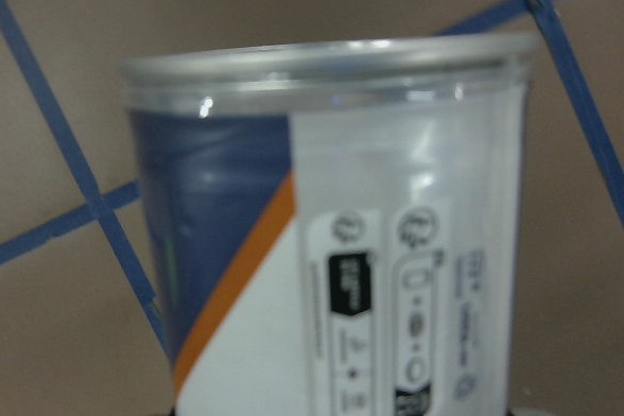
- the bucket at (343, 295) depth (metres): 0.093
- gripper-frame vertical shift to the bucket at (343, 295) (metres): 0.047 up
